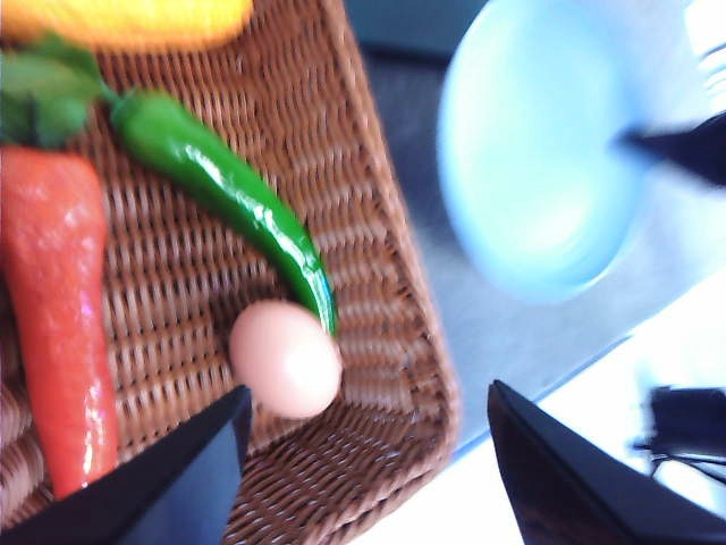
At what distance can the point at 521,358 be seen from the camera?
1.303 ft

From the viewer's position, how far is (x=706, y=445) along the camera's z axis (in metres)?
0.490

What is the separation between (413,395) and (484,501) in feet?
0.437

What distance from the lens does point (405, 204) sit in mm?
345

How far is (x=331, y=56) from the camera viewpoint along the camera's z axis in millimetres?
256

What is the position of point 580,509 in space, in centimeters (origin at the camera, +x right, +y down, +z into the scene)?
(3.2, 3.7, 8.1)

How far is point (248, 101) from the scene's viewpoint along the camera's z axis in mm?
276

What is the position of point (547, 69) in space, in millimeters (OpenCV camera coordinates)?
(118, -141, 361)

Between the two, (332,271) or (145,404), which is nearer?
(145,404)

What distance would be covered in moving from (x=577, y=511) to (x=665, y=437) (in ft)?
1.660

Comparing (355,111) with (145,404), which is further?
(355,111)

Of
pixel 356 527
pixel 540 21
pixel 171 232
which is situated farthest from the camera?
pixel 540 21

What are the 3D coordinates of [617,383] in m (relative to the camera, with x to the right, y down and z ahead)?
(0.222, 0.103, 0.479)

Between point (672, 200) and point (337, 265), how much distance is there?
1.735 ft

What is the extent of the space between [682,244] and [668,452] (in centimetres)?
25.7

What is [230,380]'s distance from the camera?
243 millimetres

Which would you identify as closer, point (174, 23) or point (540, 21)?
point (174, 23)

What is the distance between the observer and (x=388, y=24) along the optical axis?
361 millimetres

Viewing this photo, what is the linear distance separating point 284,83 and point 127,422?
0.178 metres

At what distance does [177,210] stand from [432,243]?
0.575 ft

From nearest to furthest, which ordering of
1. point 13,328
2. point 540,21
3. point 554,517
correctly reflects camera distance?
point 554,517, point 13,328, point 540,21

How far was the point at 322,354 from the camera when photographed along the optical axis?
22.8 cm

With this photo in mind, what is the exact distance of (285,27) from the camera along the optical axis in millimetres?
265
